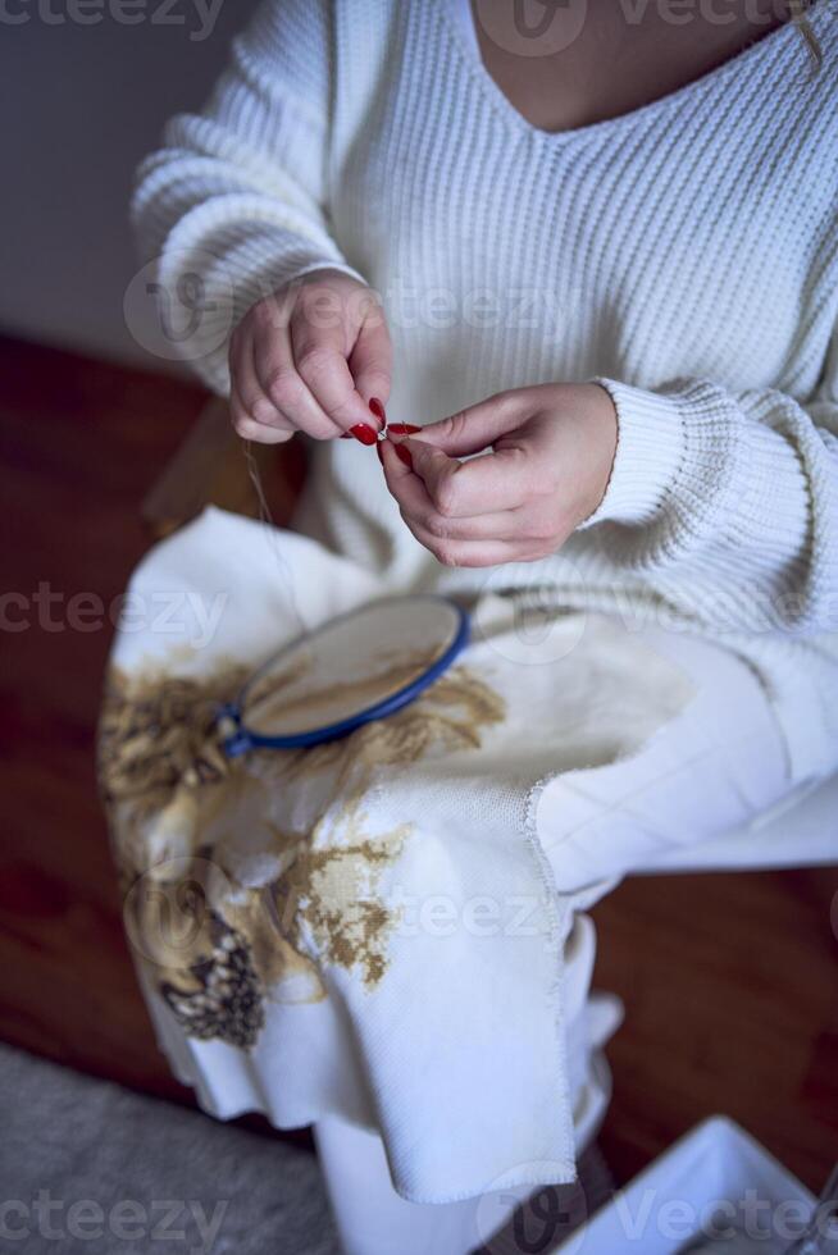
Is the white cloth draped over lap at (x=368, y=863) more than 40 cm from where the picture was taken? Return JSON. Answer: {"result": true}
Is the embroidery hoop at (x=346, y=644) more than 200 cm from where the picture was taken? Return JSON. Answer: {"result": false}
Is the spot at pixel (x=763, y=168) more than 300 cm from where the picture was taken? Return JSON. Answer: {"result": false}
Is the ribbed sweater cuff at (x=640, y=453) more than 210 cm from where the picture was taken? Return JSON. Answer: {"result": false}
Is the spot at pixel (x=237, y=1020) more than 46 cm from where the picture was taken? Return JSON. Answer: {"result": true}
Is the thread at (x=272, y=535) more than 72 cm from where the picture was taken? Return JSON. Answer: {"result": true}
